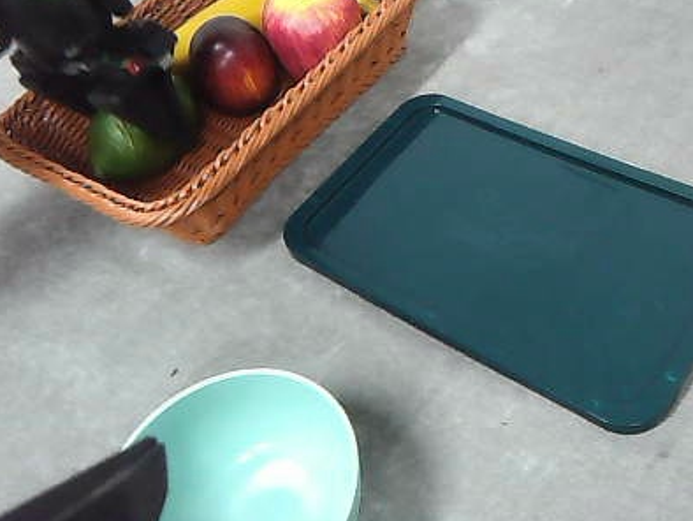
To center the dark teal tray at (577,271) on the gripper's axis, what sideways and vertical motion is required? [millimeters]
Move 70 millimeters right and 95 millimeters down.
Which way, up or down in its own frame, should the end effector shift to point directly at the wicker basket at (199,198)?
Move the gripper down.
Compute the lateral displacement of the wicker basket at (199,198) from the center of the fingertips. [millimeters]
About 150 millimeters left.
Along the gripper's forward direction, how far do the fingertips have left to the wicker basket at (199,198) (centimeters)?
Close to 34.2 centimeters.
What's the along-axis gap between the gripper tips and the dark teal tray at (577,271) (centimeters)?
About 32.4 centimeters along the axis.
